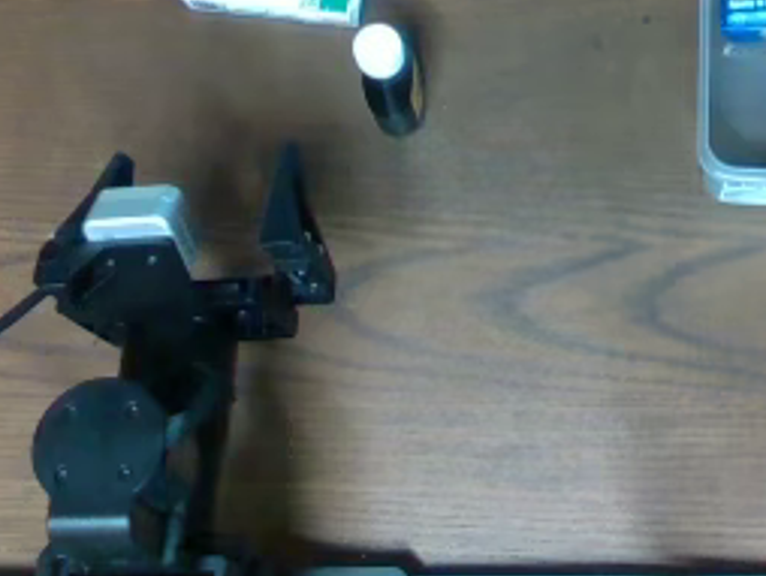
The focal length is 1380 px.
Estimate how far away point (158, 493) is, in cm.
60.6
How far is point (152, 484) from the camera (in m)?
0.594
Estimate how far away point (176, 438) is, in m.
0.607
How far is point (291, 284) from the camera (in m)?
0.724
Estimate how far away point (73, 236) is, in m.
0.708
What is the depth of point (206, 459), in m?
0.668
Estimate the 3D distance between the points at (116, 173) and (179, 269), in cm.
7.7
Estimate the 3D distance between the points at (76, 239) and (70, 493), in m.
0.163
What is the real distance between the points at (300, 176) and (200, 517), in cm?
18.5
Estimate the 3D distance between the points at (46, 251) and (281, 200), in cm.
12.1
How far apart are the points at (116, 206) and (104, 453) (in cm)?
20.1
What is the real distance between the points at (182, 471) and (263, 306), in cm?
9.8
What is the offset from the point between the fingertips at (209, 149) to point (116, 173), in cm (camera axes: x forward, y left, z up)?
-1.3, 4.7, -1.2
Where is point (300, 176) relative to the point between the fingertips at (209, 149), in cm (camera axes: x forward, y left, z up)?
-0.9, -5.2, -1.4
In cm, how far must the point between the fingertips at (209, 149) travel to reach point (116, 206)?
6.0
